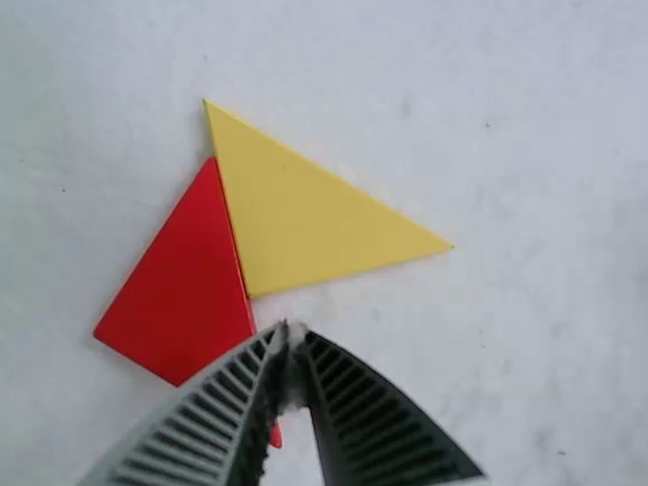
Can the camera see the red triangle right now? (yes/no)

Yes

